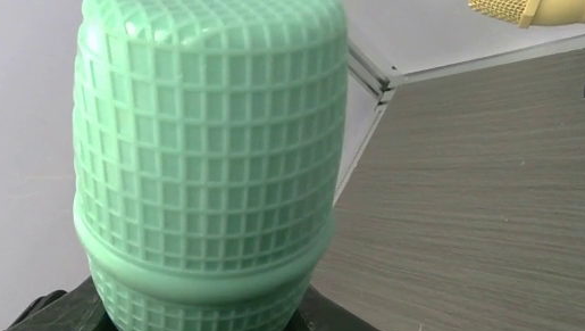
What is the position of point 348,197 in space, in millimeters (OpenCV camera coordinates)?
(82, 50, 771)

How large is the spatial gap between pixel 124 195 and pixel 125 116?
0.012m

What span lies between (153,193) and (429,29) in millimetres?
755

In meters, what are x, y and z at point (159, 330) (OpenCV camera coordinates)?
(-0.022, 0.027, 0.078)

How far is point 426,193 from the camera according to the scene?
0.658m

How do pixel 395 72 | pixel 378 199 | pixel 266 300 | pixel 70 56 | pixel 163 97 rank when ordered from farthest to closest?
pixel 395 72, pixel 378 199, pixel 70 56, pixel 266 300, pixel 163 97

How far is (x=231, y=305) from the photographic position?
7.5 centimetres

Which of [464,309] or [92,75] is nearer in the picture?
[92,75]

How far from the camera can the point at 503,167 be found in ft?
1.966

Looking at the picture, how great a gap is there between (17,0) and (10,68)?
89mm

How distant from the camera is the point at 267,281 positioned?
0.246 ft

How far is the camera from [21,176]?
60.1 cm

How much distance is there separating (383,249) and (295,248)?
593mm

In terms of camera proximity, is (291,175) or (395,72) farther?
(395,72)

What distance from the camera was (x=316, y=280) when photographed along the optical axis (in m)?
0.706

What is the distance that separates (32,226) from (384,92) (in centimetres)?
60.7

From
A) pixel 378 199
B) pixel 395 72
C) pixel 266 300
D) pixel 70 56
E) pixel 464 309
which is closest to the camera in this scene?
pixel 266 300

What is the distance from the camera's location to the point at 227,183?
6.4 centimetres

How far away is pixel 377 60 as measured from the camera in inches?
34.77

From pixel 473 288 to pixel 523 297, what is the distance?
51 millimetres

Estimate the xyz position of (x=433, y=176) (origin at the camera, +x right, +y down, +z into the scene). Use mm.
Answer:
(176, 16, 667)

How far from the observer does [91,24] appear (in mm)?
59

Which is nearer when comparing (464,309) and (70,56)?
(464,309)
